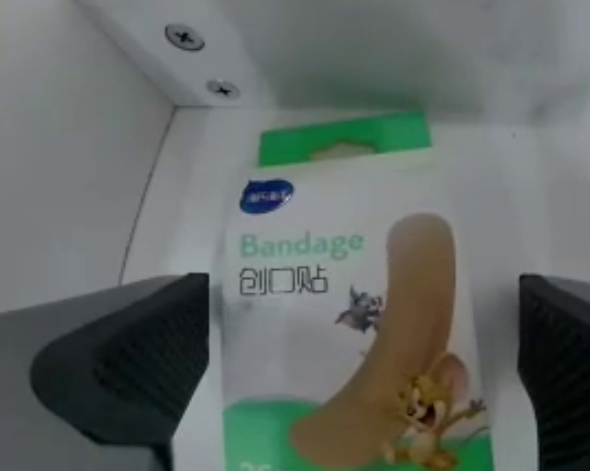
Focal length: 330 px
Point to the small white-and-green bandage box. Answer in JSON.
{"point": [359, 318]}
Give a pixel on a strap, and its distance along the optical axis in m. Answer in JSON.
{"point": null, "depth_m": null}
